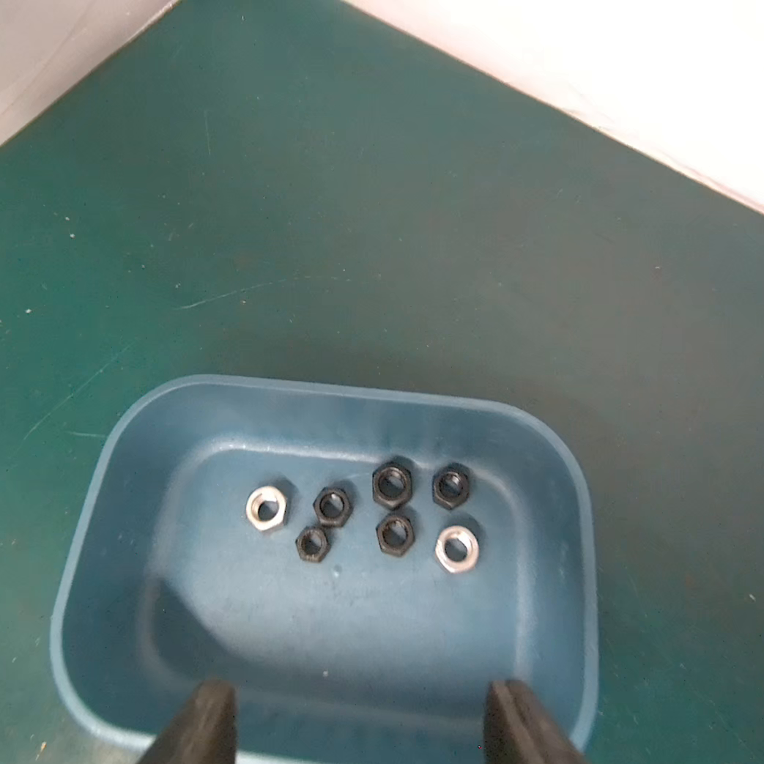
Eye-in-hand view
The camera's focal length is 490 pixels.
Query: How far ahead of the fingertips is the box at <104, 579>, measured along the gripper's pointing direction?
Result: The box at <104, 579> is 13.4cm ahead.
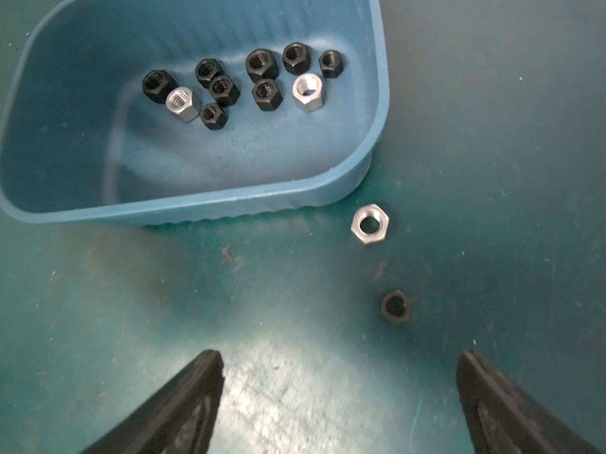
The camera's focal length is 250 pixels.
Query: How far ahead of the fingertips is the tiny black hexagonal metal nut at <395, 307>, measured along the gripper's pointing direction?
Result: The tiny black hexagonal metal nut at <395, 307> is 6.7cm ahead.
